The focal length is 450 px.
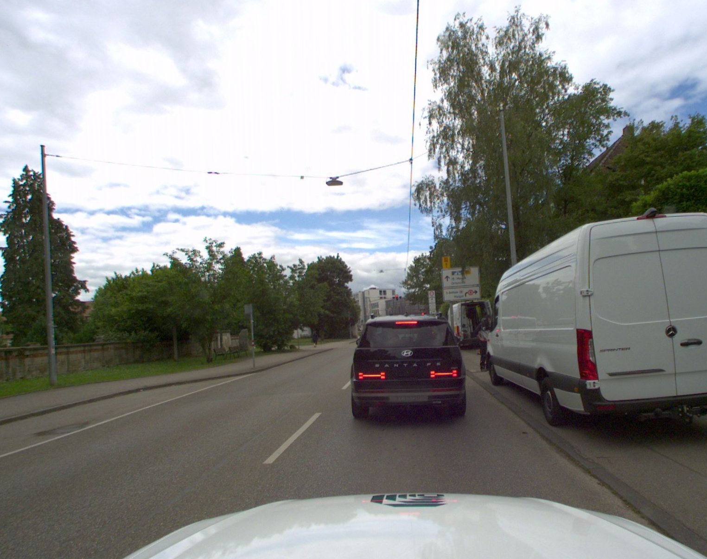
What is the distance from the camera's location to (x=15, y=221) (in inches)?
1967

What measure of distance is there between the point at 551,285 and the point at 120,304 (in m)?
30.3

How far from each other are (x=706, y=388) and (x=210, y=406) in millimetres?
9138

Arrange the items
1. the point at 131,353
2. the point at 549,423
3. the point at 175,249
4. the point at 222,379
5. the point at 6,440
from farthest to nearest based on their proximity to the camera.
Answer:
the point at 131,353 > the point at 175,249 > the point at 222,379 > the point at 6,440 > the point at 549,423

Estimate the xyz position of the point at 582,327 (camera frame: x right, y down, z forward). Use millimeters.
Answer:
(2628, 537, 4842)

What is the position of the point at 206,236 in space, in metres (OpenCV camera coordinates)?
(-7.34, -2.06, 24.30)

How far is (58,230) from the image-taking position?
52.3 metres

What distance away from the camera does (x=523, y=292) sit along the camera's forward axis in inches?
288

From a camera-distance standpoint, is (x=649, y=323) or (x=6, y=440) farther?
(x=6, y=440)

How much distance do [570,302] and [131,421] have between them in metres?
8.40

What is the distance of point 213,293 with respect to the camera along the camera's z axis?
24.3m

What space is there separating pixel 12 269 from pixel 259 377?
146 ft

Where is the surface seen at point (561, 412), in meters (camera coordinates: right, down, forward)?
(2.89, 1.81, 5.80)

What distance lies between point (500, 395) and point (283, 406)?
4.41 meters

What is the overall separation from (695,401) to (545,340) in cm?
191

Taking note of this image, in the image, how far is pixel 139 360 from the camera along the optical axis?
2852 centimetres

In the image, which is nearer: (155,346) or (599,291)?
(599,291)

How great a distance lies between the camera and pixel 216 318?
23963 millimetres

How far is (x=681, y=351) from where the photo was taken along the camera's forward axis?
15.0 ft

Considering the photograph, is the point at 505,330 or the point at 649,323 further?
the point at 505,330

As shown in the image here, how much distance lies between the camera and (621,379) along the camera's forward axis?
466 centimetres

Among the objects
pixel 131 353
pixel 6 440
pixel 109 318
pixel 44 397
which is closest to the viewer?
pixel 6 440

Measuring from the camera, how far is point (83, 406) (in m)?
12.4
